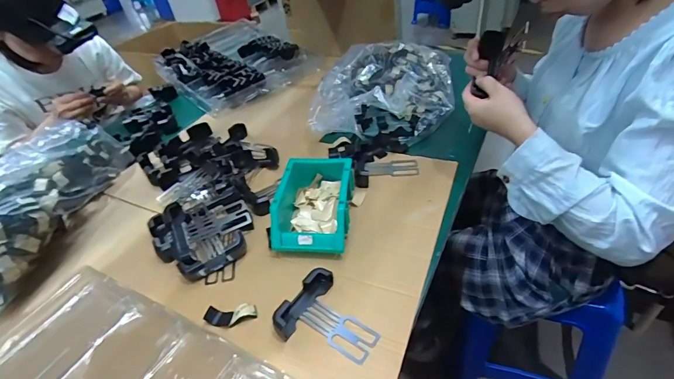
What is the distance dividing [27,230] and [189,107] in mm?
605

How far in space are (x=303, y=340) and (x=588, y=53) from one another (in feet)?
1.82

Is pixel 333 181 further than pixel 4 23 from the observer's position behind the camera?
No

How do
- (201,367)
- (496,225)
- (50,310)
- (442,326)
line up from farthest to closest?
(442,326)
(496,225)
(50,310)
(201,367)

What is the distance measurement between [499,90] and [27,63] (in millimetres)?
1097

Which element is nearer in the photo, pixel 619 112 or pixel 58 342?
pixel 619 112

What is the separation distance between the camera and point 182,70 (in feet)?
3.53

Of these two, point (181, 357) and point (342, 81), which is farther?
point (342, 81)

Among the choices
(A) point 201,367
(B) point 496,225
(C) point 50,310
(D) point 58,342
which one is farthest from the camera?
(B) point 496,225

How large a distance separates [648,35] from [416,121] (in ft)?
1.22

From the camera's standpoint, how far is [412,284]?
485 mm

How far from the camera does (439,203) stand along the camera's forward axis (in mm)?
590

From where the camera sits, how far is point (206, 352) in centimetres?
43.3

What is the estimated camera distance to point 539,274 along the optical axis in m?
0.67

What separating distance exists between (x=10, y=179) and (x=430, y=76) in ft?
2.60

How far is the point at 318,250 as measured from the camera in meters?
0.52

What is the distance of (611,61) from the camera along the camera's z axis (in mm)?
477

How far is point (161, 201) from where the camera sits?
2.208ft

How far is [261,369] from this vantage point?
1.331 ft

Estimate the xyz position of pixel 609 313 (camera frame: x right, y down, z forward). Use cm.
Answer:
(53.1, 24.1, 71.3)

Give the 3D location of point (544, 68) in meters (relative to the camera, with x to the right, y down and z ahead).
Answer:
(0.362, -0.212, 0.640)

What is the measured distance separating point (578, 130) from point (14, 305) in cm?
84.7

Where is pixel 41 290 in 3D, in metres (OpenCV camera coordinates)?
(-0.442, 0.152, 0.549)
